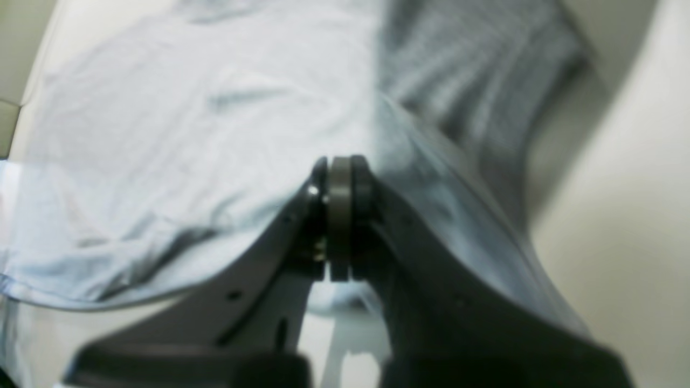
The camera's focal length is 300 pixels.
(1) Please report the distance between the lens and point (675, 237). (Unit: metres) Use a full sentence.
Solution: Seen from the camera, point (675, 237) lies at a depth of 0.127 m.
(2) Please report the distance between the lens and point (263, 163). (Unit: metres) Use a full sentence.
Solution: Seen from the camera, point (263, 163) lies at a depth of 0.236 m.
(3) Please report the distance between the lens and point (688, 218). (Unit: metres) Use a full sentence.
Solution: Seen from the camera, point (688, 218) lies at a depth of 0.127 m.
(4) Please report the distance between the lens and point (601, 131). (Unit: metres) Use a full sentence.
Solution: Seen from the camera, point (601, 131) lies at a depth of 0.147 m.
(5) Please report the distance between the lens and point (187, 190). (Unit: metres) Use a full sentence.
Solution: Seen from the camera, point (187, 190) lies at a depth of 0.268 m.
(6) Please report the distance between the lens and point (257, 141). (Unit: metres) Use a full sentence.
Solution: Seen from the camera, point (257, 141) lies at a depth of 0.243 m.
